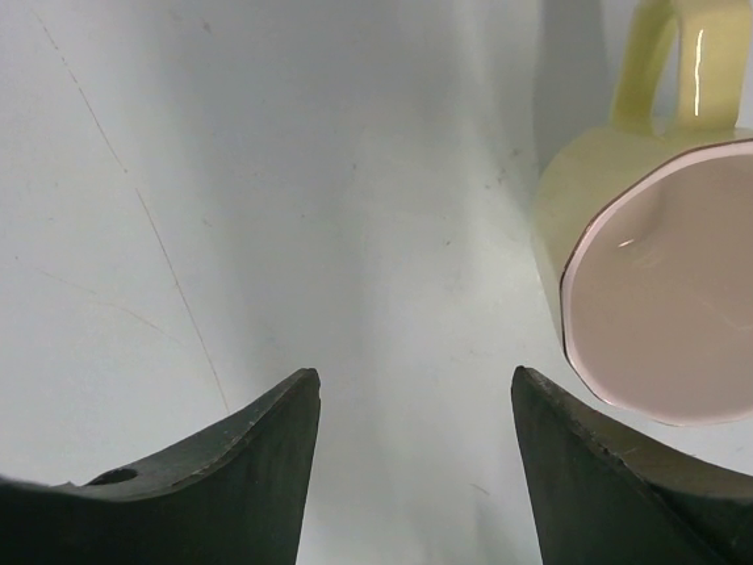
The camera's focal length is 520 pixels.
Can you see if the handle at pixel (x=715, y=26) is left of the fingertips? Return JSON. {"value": false}
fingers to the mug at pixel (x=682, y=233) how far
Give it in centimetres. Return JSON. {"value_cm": 14}
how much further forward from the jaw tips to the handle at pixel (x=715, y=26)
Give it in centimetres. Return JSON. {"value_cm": 4}
